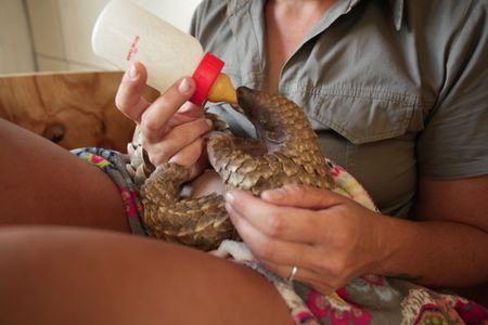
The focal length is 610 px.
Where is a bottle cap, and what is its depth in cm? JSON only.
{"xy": [205, 77], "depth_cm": 59.4}
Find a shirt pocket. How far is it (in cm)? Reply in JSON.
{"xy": [368, 115], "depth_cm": 70.0}
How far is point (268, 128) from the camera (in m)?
0.627
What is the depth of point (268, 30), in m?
0.805
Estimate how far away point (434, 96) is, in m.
0.694
